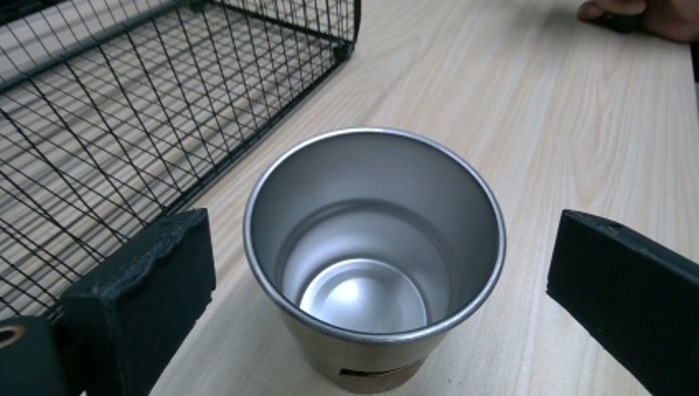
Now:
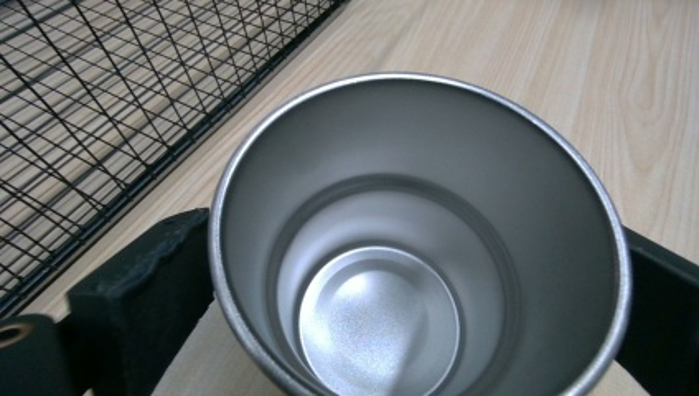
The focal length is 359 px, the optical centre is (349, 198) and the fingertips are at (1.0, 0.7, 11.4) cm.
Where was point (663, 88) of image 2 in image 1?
[607, 135]
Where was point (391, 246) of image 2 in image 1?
[370, 258]
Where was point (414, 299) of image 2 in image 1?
[391, 298]
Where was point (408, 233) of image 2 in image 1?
[382, 246]
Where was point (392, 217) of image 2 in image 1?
[371, 233]
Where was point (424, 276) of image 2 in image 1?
[397, 280]
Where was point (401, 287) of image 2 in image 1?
[380, 290]
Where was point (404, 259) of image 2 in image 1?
[381, 268]
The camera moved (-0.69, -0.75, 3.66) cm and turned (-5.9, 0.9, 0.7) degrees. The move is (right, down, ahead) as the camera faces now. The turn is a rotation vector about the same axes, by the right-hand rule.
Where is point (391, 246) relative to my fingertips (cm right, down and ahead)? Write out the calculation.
In image 1: (370, 258)
Lens distortion: small
Without the rotation = (370, 258) rotated by (5.9, -0.9, -0.7) degrees = (365, 220)
Shift in x = 365 − 391 = -26 px
Pixels from centre = 365 − 349 = 16 px
Depth = (focal length × move right − pixels from centre × move ahead) / shift = (359 × (-0.69) − 16 × 3.66) / (-26) = (-247.71 − 58.56) / (-26) = -306.27 / (-26) = 11.8 cm
Right of the camera = (x − centre x) × depth / focal length = (391 − 349) × 11.8 / 359 = 1.4 cm
Down from the camera = (y − centre y) × depth / focal length = (246 − 198) × 11.8 / 359 = 1.6 cm
Offset = (right, down, depth) − fingertips = (1.4, 1.6, 11.8) − (1.0, 0.7, 11.4) = (0.4, 0.9, 0.4) cm
Would the fingertips close on that exact spot? yes
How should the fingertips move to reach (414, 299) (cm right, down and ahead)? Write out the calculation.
In image 1: (391, 298)
Lens distortion: small
Without the rotation = (391, 298) rotated by (5.9, -0.9, -0.7) degrees = (385, 259)
Shift in y = 259 − 299 = -40 px
Pixels from centre = 259 − 198 = 61 px
Depth = (focal length × move down − pixels from centre × move ahead) / shift = (359 × (-0.75) − 61 × 3.66) / (-40) = (-269.25 − 223.26) / (-40) = -492.51 / (-40) = 12.3 cm
Right of the camera = (x − centre x) × depth / focal length = (414 − 349) × 12.3 / 359 = 2.2 cm
Down from the camera = (y − centre y) × depth / focal length = (299 − 198) × 12.3 / 359 = 3.5 cm
Offset = (right, down, depth) − fingertips = (2.2, 3.5, 12.3) − (1.0, 0.7, 11.4) = (1.2, 2.8, 0.9) cm
Would the fingertips close on that exact spot? no
